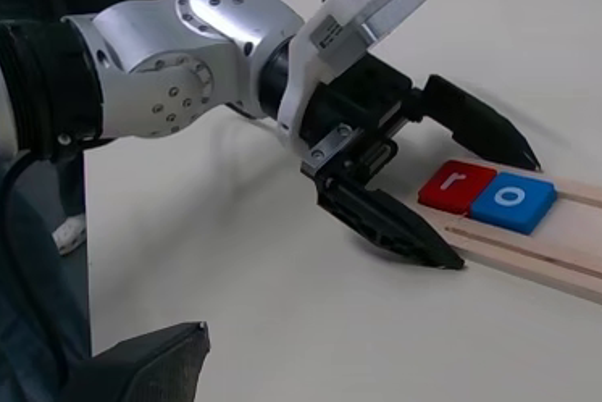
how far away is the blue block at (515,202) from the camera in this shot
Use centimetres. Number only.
30
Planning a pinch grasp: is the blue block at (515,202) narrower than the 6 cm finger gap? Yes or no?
yes
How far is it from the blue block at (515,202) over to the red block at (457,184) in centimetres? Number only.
4
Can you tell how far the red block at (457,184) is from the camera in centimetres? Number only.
32
